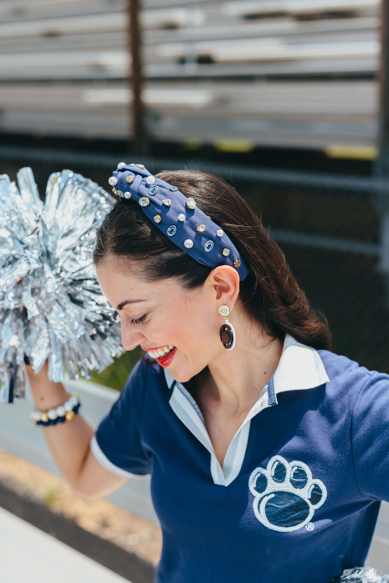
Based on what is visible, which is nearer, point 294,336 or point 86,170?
point 294,336

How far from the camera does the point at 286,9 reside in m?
4.04

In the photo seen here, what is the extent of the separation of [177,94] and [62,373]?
3.81m

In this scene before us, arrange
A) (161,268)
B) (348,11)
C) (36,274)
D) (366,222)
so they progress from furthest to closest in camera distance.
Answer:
(366,222)
(348,11)
(36,274)
(161,268)

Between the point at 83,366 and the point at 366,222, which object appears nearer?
the point at 83,366

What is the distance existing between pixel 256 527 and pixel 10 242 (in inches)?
32.1

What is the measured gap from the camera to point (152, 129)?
495cm

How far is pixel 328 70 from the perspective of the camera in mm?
4004

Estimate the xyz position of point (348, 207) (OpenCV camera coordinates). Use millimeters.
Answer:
(1443, -788, 5672)

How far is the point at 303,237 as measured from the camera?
3.75 m

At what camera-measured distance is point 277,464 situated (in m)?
1.18

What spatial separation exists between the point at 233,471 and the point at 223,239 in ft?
1.53

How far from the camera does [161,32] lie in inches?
185

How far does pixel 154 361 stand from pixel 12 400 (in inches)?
14.9

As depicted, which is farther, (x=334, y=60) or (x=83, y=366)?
(x=334, y=60)

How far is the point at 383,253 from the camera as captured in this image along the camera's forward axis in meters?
3.54

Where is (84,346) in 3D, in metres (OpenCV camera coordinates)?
(-0.26, 0.13, 1.46)

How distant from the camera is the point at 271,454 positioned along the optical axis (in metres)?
1.20

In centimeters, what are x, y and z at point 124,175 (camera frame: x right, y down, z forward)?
(-13, -22, 116)

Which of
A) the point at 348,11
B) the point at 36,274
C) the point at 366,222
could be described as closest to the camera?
the point at 36,274

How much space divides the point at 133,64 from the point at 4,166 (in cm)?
305

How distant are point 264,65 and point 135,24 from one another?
1139 millimetres

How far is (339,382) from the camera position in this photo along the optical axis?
1.19 m
